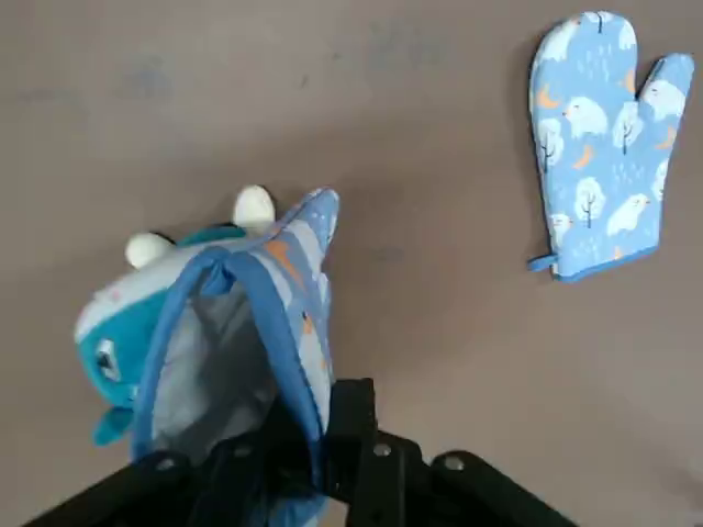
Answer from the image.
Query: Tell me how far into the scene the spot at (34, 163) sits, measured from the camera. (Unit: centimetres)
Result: The camera is 34.4 centimetres from the spot at (34, 163).
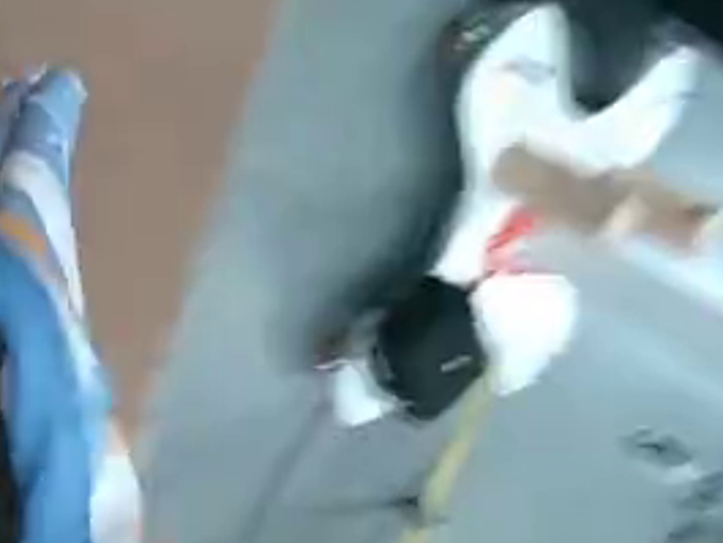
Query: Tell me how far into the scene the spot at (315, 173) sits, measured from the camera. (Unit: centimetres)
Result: The camera is 185.1 centimetres from the spot at (315, 173).
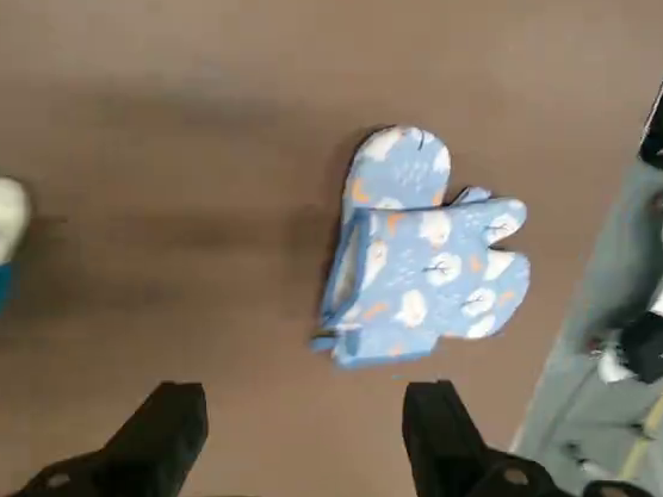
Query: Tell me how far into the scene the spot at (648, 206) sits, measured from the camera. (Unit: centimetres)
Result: The camera is 173.1 centimetres from the spot at (648, 206).
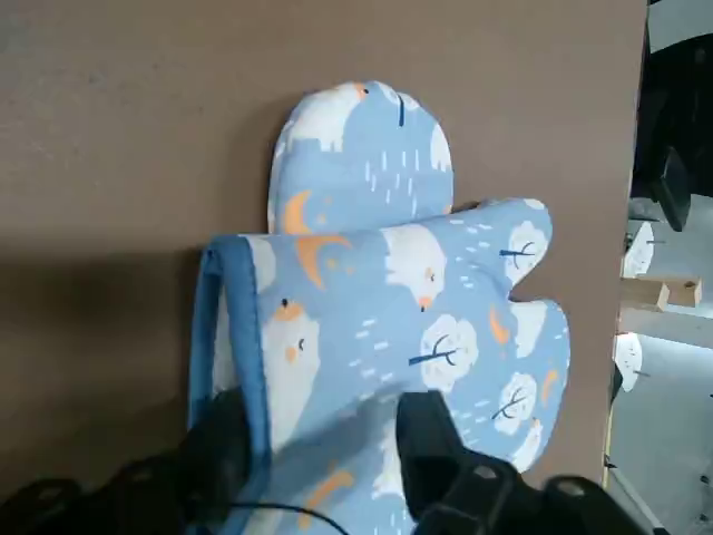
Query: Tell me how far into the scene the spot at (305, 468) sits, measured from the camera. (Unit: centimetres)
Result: The camera is 14.7 centimetres from the spot at (305, 468).
